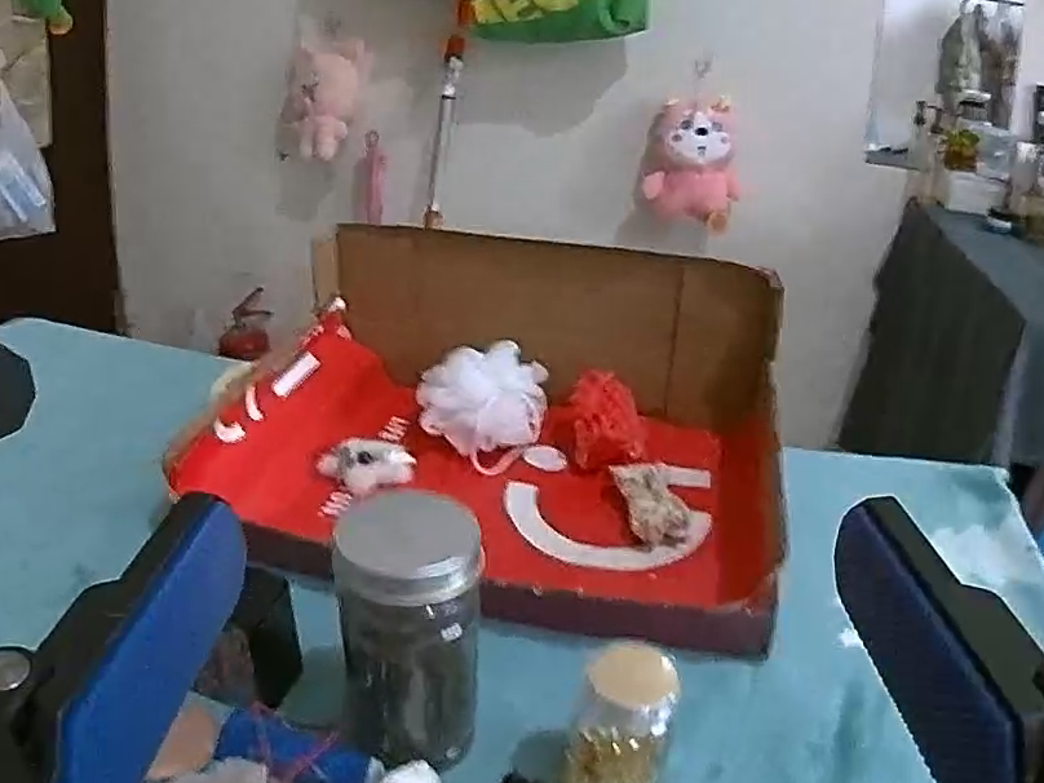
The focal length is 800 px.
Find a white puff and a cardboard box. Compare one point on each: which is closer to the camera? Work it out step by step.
White puff: at (485, 398), depth ≈ 54.9 cm
Cardboard box: at (543, 288), depth ≈ 61.5 cm
Comparison: 54.9 < 61.5
Closer: white puff
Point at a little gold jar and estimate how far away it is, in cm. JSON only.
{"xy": [623, 734], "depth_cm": 27.1}
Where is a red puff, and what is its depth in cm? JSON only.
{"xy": [607, 417], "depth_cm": 54.4}
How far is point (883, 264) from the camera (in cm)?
147.3
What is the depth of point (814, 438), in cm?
161.9
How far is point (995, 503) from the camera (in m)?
0.51
